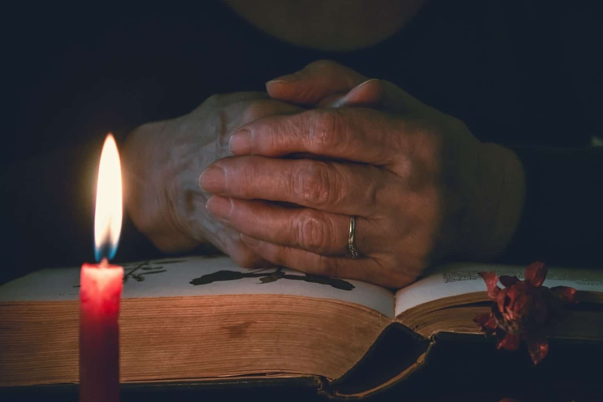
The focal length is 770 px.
Determine whether the dried red flower is wider than 20mm. (Y/N) Y
So how far away from us is the red candle at pixel (100, 332) in this picture? No need to be exact. ~269mm
